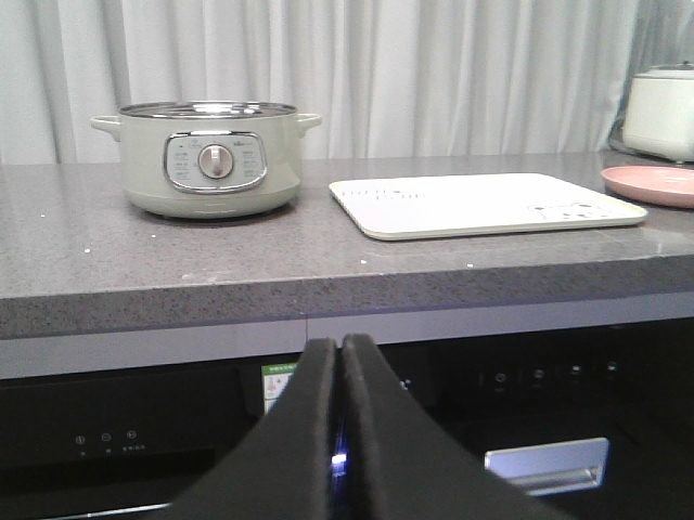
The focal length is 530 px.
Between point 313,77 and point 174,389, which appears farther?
point 313,77

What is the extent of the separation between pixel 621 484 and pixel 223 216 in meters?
0.616

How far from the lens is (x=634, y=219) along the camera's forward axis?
0.677 meters

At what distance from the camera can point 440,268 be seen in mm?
549

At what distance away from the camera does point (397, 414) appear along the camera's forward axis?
0.275 ft

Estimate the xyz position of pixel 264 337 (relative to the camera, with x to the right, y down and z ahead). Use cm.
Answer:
(-7.2, 10.1, 54.4)

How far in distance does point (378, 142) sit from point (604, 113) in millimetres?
520

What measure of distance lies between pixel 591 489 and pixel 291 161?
22.48 inches

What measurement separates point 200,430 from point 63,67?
0.780 m

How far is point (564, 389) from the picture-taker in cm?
63.3

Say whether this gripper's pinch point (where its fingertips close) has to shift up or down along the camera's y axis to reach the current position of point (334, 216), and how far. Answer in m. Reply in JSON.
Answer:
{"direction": "up", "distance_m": 0.059}

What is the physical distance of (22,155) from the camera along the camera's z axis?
1.040 meters

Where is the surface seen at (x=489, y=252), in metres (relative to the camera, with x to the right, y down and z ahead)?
(0.169, 0.017, 0.591)

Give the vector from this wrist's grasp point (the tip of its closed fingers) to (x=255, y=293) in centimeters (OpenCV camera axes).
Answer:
(-7.7, 2.3, 39.4)

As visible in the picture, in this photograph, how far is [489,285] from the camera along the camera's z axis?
555mm

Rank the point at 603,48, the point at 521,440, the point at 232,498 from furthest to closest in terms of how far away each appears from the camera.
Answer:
1. the point at 603,48
2. the point at 521,440
3. the point at 232,498

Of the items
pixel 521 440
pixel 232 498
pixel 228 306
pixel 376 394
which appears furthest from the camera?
pixel 521 440

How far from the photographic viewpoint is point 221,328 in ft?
1.745

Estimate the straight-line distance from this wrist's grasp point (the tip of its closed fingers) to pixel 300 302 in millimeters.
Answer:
407

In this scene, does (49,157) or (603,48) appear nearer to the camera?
(49,157)

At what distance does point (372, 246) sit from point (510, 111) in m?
0.708

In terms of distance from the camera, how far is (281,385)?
1.852 ft

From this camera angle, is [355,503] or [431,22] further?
[431,22]

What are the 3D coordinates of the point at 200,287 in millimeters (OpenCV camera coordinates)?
(-127, 47, 505)

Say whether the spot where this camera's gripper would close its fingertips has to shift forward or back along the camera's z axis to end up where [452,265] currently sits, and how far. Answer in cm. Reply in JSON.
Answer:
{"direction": "forward", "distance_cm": 43.2}

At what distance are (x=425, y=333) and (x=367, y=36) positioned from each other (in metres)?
0.718

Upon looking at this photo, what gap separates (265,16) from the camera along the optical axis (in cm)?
103.8
